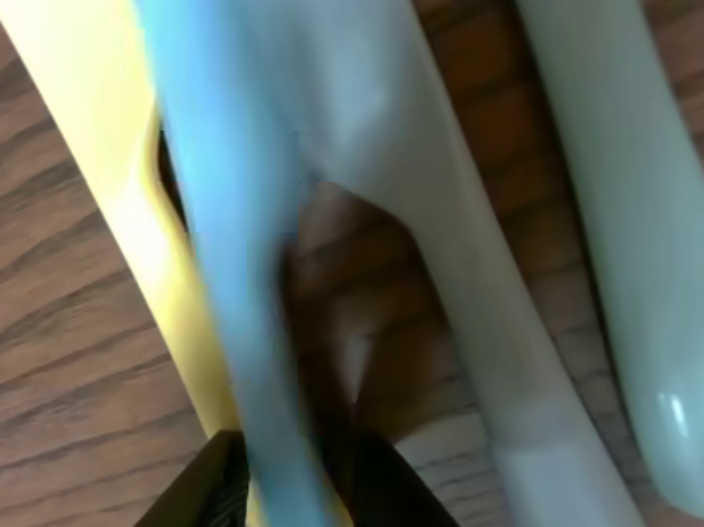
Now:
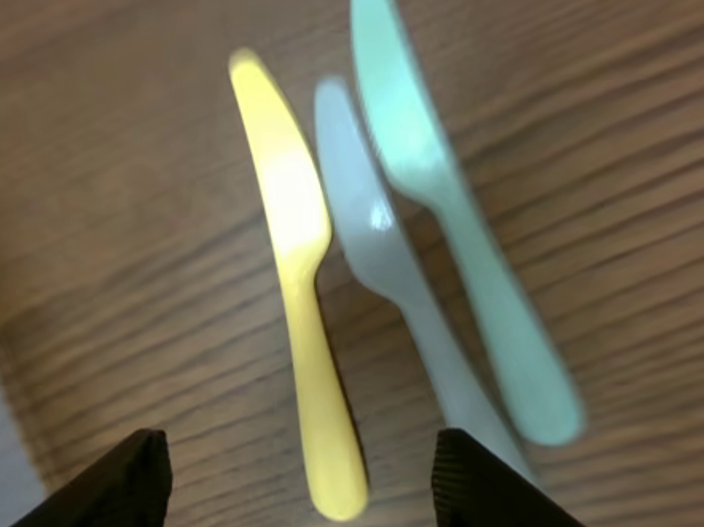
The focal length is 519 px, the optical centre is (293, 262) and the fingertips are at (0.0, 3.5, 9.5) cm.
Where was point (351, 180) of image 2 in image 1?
out of view
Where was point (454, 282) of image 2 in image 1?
[552, 171]
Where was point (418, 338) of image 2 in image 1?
[451, 305]
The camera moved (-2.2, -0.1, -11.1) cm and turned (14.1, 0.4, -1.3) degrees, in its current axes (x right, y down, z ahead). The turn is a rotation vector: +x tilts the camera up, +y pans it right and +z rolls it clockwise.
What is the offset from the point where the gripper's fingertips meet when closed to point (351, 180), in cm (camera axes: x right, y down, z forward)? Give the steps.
Match in image 1: out of view, so can't triangulate
Depth ≈ 18.3 cm
Right of the camera = (x − centre x) × depth / focal length = (351 − 293) × 18.3 / 519 = 2.0 cm
Down from the camera = (y − centre y) × depth / focal length = (180 − 262) × 18.3 / 519 = -2.9 cm
Offset = (right, down, depth) − fingertips = (2.0, -2.9, 18.3) − (0.0, 3.5, 9.5) = (2.0, -6.4, 8.8) cm
Between the fingers? no
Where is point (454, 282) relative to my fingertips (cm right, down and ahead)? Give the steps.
Match in image 1: (552, 171)
Lens distortion: small
With the camera's turn undone = (552, 171) rotated by (-14.1, -0.4, 1.3) degrees = (545, 306)
Disparity in x = 545 − 454 = 91 px
Pixels from centre = 545 − 293 = 252 px
Depth = (focal length × move right − pixels from centre × move ahead) / disparity = (519 × (-2.2) − 252 × (-11.1)) / 91 = (-1141.8 − (-2797.2)) / 91 = 1655.4 / 91 = 18.2 cm
Right of the camera = (x − centre x) × depth / focal length = (454 − 293) × 18.2 / 519 = 5.6 cm
Down from the camera = (y − centre y) × depth / focal length = (282 − 262) × 18.2 / 519 = 0.7 cm
Offset = (right, down, depth) − fingertips = (5.6, 0.7, 18.2) − (0.0, 3.5, 9.5) = (5.6, -2.8, 8.7) cm
Between the fingers? no
